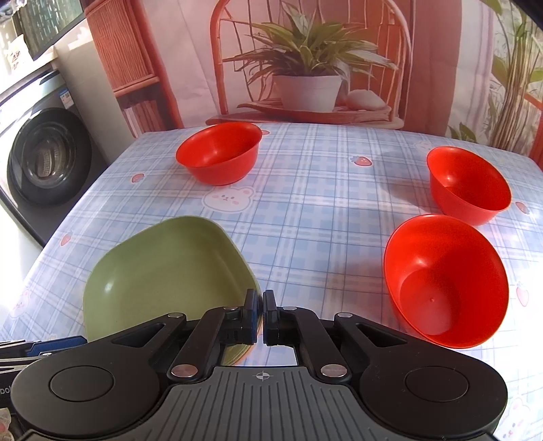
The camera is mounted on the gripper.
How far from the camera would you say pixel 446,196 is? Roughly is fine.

About 20 cm.

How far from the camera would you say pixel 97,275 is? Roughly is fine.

About 18 cm.

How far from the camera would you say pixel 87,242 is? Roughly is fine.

About 31 cm.

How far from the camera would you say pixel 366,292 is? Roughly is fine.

About 21 cm.

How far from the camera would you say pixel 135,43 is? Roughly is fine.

About 42 cm.

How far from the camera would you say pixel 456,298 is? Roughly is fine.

About 18 cm.

